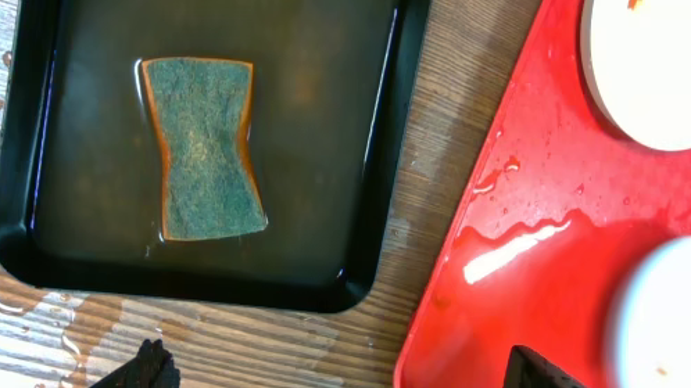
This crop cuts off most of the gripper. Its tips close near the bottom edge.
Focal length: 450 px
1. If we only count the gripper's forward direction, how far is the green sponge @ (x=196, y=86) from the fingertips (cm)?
Approximately 15.5 cm.
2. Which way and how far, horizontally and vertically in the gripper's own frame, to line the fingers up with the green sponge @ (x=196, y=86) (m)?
0.071 m left; 0.030 m up.
